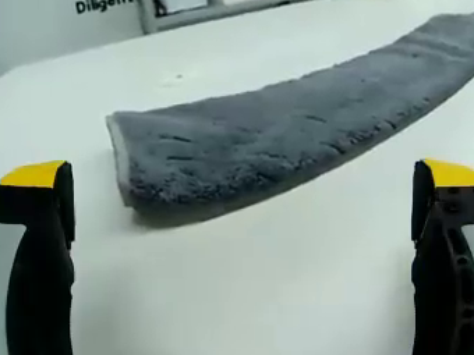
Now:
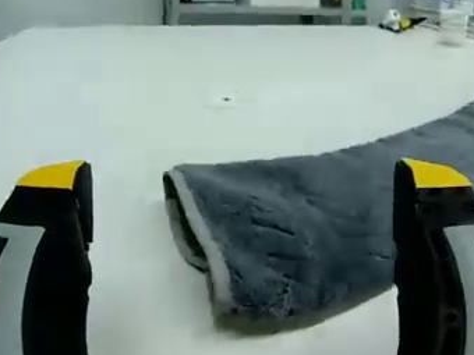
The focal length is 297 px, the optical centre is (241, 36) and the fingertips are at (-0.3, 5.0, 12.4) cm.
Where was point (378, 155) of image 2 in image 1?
[294, 86]
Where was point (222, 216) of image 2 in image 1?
[140, 137]
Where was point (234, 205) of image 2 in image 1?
[150, 129]
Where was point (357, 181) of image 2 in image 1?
[266, 106]
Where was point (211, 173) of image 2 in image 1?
[140, 114]
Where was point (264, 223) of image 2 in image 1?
[168, 137]
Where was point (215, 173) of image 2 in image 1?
[143, 114]
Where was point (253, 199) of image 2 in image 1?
[165, 124]
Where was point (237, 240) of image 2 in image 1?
[144, 149]
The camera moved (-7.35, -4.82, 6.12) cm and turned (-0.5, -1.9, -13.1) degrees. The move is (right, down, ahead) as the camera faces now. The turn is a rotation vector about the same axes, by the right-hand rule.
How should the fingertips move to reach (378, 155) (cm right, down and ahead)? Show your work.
Match in image 1: (294, 86)
Lens distortion: too large to triangulate
Depth by eye ≈ 24.3 cm
Right of the camera ≈ 13.0 cm
Down from the camera ≈ 11.3 cm
From the fingertips = (right, down, depth) - fingertips = (13.0, 11.3, 24.3) - (-0.3, 5.0, 12.4) = (13.3, 6.3, 11.9) cm
Between the fingers? no
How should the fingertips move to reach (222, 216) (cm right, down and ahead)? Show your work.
Match in image 1: (140, 137)
Lens distortion: too large to triangulate
Depth by eye ≈ 14.7 cm
Right of the camera ≈ -1.1 cm
Down from the camera ≈ 10.3 cm
From the fingertips = (right, down, depth) - fingertips = (-1.1, 10.3, 14.7) - (-0.3, 5.0, 12.4) = (-0.8, 5.3, 2.3) cm
Between the fingers? no
